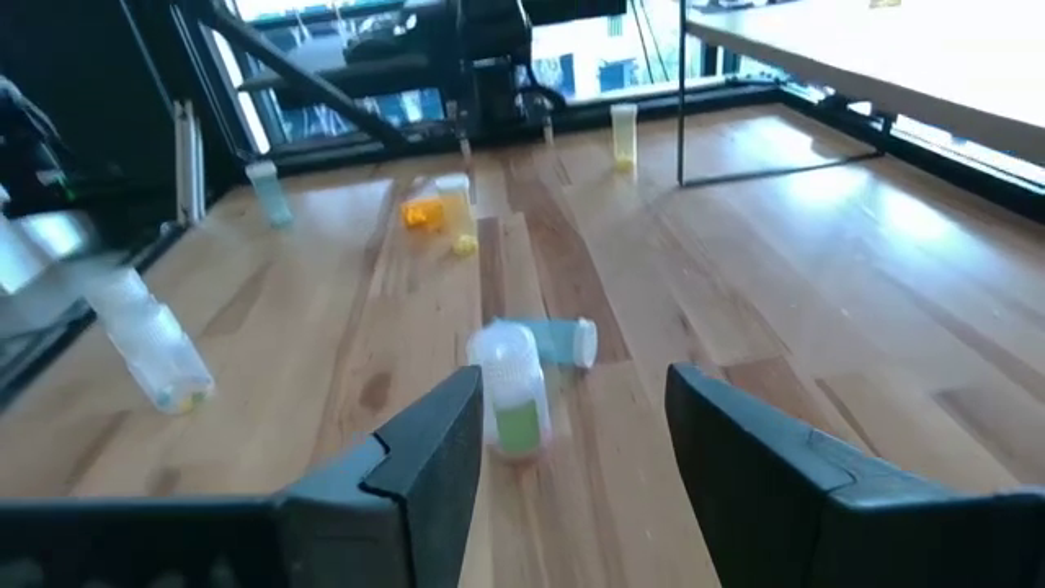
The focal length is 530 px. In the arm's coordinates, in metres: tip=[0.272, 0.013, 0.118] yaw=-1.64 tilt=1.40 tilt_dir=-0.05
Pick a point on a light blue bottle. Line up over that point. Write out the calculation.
Light blue bottle: at (567, 337)
Where the gripper would land: below the image
Gap right in the image ~ -0.003 m
Gap up in the image ~ 0.165 m
Image right, in the arm's axes = (cos(yaw), sin(yaw)) = (cos(-1.64), sin(-1.64)) = (-0.069, -0.998)
Image up, in the arm's axes = (-sin(yaw), cos(yaw)) = (0.998, -0.069)
Move = gap right * image right + gap up * image up = -0.003 * (-0.069, -0.998) + 0.165 * (0.998, -0.069) = (0.165, -0.008) m
New position = tip + move = (0.272, 0.013) + (0.165, -0.008) = (0.437, 0.005) m
Length of the move = sqrt(0.165**2 + (-0.008)**2) = 0.165 m
Lined up before the move (within 0.02 m)? 0.165 >= 0.02, so no
